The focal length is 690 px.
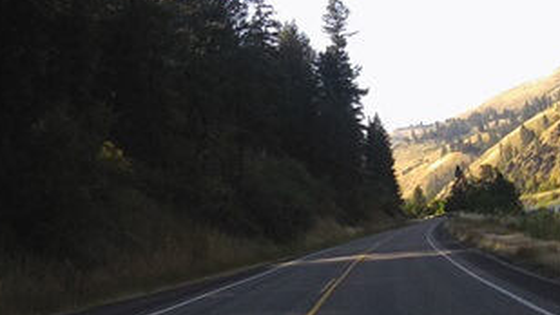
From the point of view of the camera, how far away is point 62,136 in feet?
70.6

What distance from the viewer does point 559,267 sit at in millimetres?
17183

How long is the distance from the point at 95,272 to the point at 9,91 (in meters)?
6.03

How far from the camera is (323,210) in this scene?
63.8 meters

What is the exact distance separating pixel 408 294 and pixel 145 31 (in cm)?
2284

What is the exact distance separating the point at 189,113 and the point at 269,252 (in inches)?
467

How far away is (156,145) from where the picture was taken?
3500cm

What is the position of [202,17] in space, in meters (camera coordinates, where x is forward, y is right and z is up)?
(45.88, -5.09, 9.22)

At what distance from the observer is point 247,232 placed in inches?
1582

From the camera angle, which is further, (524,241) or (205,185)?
(205,185)

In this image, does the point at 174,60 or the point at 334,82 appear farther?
the point at 334,82

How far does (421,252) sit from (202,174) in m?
12.6

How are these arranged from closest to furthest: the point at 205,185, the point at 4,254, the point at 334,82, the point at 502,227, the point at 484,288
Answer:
1. the point at 484,288
2. the point at 4,254
3. the point at 205,185
4. the point at 502,227
5. the point at 334,82

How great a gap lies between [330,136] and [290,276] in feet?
178

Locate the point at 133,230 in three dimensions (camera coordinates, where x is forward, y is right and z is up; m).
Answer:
(27.10, -5.69, -2.86)

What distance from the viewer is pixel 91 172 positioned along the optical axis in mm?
22748

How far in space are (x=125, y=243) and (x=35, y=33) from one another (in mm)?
8284

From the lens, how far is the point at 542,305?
11478 mm

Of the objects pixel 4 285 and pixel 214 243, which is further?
pixel 214 243

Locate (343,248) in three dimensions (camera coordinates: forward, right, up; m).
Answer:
(40.34, 3.74, -5.37)

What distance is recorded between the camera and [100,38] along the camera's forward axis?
31707 mm

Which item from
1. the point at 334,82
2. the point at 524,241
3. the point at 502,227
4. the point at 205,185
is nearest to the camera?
the point at 524,241

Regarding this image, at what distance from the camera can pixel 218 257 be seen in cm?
3020
